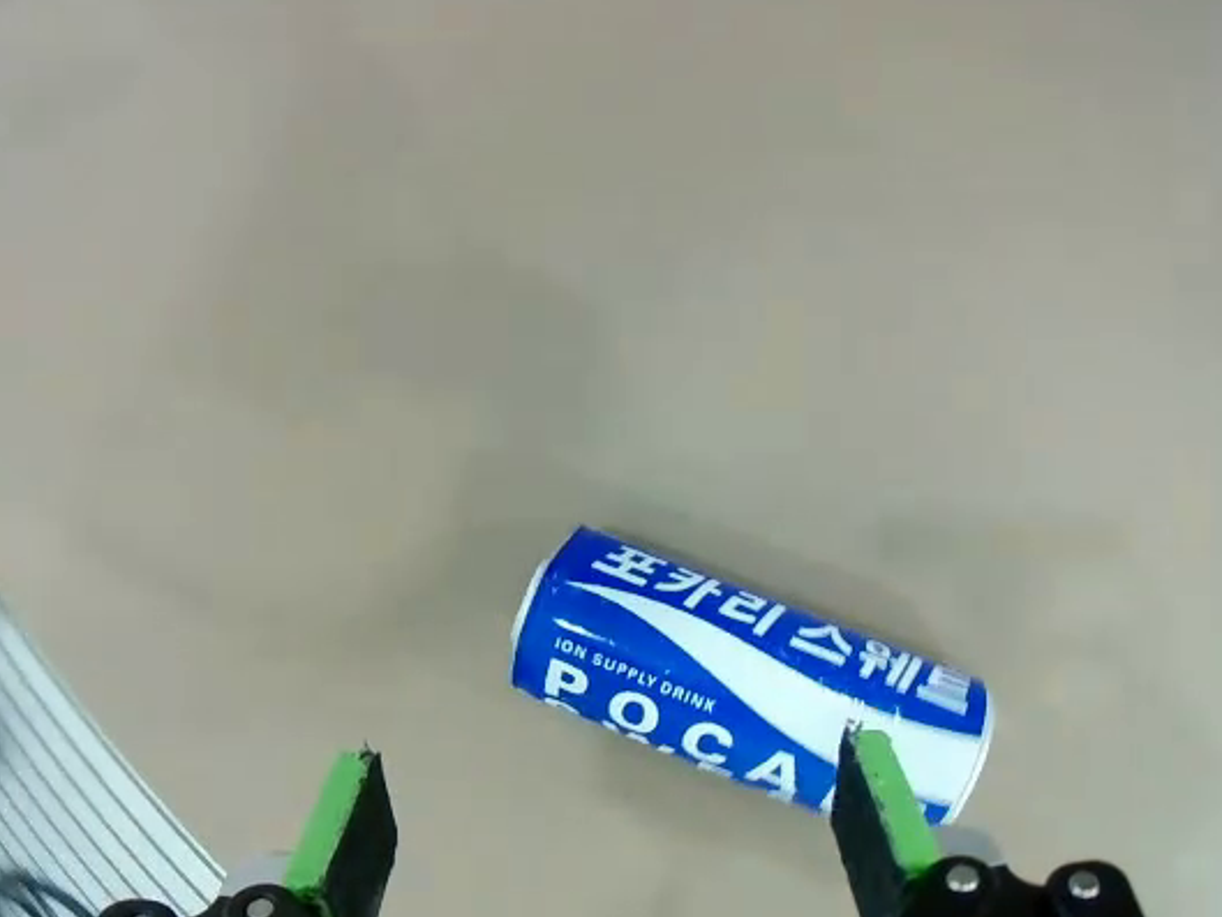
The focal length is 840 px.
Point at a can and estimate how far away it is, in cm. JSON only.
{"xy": [738, 682], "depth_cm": 21.1}
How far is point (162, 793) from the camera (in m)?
0.33
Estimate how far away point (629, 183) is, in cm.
26.2
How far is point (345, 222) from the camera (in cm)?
28.9
